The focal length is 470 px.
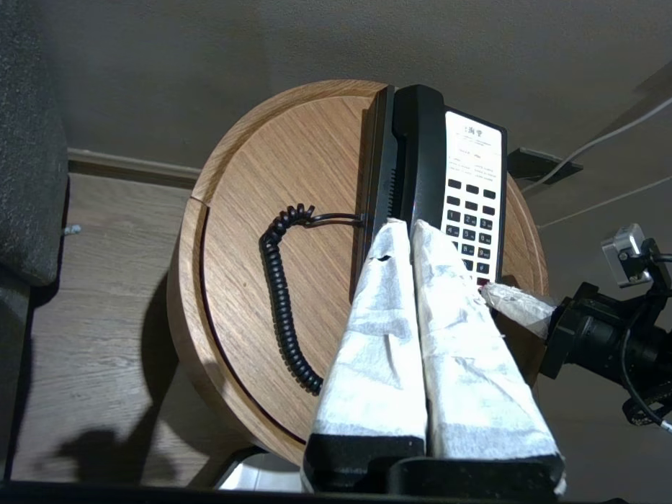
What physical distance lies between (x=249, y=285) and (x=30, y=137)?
320 millimetres

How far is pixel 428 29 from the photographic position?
1.818 feet

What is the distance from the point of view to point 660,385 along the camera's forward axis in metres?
0.33

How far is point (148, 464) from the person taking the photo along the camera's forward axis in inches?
34.70

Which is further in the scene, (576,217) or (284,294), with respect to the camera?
(576,217)

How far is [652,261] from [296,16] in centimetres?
43.5

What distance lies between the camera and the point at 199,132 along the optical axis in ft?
2.47

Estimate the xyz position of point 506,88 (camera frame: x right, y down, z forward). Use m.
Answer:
(0.250, -0.239, 0.670)

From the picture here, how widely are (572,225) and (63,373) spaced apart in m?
1.16

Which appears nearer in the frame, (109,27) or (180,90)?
(109,27)

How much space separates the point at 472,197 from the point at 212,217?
0.848 feet

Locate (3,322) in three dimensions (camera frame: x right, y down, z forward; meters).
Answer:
(-0.414, 0.089, 0.604)

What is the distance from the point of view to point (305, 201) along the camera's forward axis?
1.518ft

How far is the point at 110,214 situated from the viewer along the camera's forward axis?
908 millimetres

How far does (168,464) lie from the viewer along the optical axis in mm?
895

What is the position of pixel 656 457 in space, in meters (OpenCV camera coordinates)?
(0.626, 0.402, 0.858)

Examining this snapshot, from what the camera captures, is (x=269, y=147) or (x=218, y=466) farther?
(x=218, y=466)

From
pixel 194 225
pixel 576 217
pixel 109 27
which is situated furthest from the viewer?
pixel 576 217

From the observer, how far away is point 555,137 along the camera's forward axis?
2.693 ft

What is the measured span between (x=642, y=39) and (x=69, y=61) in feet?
2.34

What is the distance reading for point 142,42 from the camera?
55.6 centimetres

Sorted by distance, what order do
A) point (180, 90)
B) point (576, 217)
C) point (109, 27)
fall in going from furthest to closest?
point (576, 217) > point (180, 90) > point (109, 27)

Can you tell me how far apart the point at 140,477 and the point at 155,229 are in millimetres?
463
